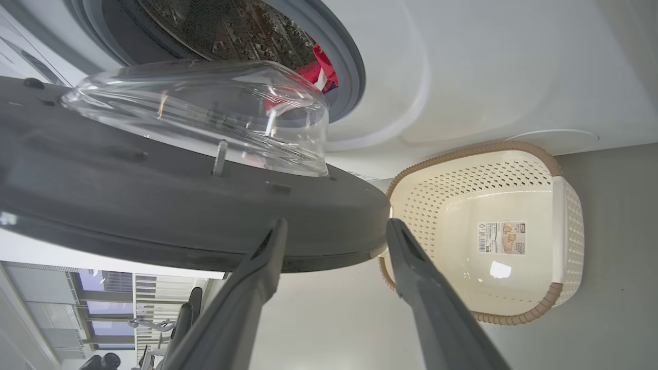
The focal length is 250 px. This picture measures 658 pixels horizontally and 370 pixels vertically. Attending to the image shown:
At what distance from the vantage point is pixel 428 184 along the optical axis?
45.7 centimetres

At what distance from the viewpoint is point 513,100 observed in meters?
0.211

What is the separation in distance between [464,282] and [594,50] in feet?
1.378

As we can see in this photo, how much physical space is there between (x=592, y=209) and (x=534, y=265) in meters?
0.109

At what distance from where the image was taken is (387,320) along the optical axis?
57.9cm

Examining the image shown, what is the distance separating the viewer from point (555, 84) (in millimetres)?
177

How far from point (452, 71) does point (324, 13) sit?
111mm

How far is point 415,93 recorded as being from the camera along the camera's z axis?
0.254 metres

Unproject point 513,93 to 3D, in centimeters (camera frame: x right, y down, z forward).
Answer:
(15.5, -7.6, 20.2)

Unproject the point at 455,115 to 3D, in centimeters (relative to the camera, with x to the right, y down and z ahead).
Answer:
(14.0, -7.5, 26.8)

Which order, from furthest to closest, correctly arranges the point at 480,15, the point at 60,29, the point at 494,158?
the point at 494,158
the point at 60,29
the point at 480,15

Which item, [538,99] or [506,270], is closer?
[538,99]

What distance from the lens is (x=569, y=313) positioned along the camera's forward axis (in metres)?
0.319

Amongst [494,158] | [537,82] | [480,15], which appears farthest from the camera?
[494,158]

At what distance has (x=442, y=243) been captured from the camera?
50.7 centimetres

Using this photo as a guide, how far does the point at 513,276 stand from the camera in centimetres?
38.9

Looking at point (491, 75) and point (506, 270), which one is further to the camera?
point (506, 270)

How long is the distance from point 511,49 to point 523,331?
0.410 metres

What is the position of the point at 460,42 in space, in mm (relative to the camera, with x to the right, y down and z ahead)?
(91, -96, 166)

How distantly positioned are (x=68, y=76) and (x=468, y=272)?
2.211ft

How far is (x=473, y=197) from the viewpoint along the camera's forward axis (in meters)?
0.459

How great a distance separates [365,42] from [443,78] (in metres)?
0.074

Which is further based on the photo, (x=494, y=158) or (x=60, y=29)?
(x=494, y=158)
